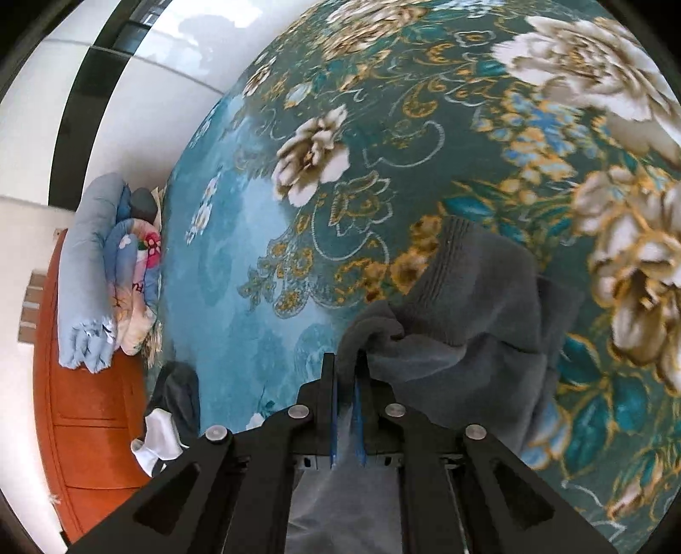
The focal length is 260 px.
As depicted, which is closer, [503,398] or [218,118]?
[503,398]

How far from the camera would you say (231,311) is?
40.7 centimetres

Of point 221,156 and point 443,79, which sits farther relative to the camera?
point 221,156

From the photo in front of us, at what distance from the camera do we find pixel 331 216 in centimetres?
28.3

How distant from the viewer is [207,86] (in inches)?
33.38

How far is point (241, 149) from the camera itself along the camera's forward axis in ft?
1.590

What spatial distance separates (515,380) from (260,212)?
0.390m

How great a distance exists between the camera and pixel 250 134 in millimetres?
474

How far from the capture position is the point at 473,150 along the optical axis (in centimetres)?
18.4

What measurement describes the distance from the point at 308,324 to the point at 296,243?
0.339 feet

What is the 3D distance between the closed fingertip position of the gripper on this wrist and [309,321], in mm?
162

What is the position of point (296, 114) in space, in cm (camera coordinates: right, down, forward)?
(-7.2, -30.5, 36.8)

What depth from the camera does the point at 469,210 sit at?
186 mm

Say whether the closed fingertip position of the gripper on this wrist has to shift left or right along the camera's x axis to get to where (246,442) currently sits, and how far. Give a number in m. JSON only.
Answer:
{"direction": "left", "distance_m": 0.030}

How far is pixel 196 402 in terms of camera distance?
1.562 feet

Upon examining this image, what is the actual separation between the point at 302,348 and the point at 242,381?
0.151 metres

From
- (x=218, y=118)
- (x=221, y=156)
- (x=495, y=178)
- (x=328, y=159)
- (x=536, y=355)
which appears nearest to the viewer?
(x=536, y=355)

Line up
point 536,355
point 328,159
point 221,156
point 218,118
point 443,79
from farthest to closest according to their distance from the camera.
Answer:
point 218,118 > point 221,156 > point 328,159 > point 443,79 > point 536,355

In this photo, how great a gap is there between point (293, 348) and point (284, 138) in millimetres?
333

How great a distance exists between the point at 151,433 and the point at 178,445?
85 mm

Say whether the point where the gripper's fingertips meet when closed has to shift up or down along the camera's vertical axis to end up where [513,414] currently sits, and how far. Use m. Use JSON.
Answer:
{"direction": "down", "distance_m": 0.041}

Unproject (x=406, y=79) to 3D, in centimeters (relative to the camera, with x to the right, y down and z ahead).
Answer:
(8.3, -26.3, 23.4)

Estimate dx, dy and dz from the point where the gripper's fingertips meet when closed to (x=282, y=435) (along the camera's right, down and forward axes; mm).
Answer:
(-18, 5, -62)

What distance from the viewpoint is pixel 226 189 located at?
496mm

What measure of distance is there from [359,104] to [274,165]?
17.1 cm

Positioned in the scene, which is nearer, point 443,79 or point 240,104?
point 443,79

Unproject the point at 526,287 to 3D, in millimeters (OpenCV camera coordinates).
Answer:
(115, -4, 131)
